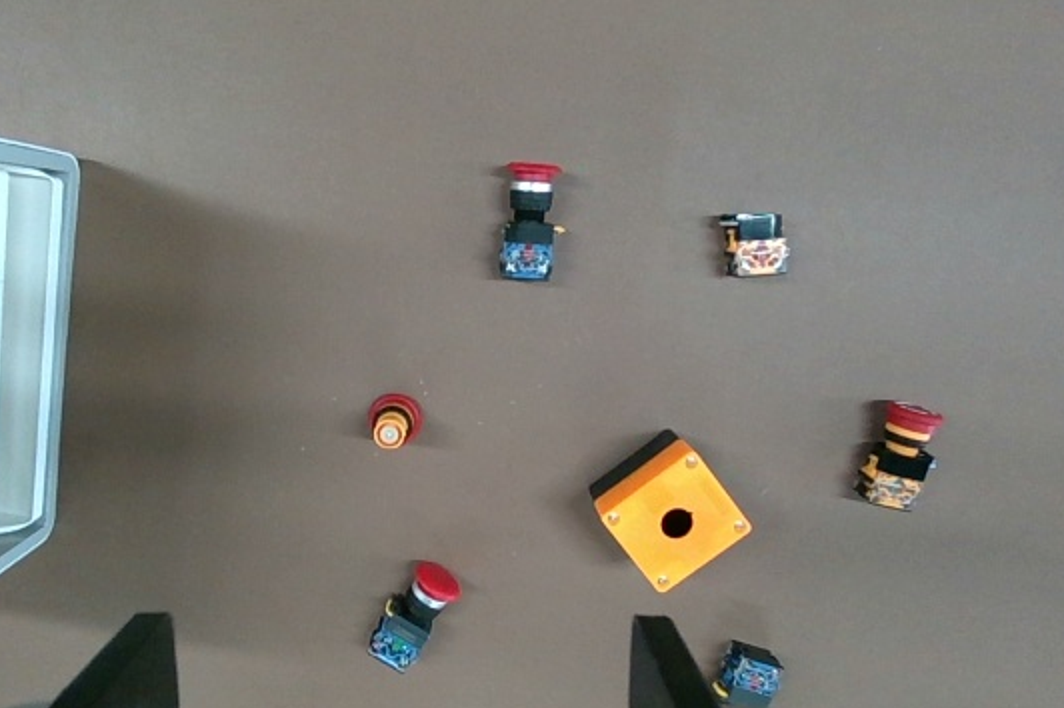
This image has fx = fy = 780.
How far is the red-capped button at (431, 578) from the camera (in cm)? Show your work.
Actual span ≈ 3.7 cm
Edges: (418, 565), (453, 600)
Span in pixels = √((453 − 418)² + (600 − 565)²) = 49 px
Depth = focal length × actual span ÷ span in pixels = 780 × 3.7 ÷ 49 = 58.9 cm
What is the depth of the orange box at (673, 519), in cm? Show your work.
Actual span ≈ 8.9 cm
Edges: (628, 459), (706, 563)
Span in pixels = √((706 − 628)² + (563 − 459)²) = 130 px
Depth = focal length × actual span ÷ span in pixels = 780 × 8.9 ÷ 130 = 53.4 cm
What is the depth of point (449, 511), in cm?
58.7
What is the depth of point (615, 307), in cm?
55.9
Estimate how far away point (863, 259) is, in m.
0.55
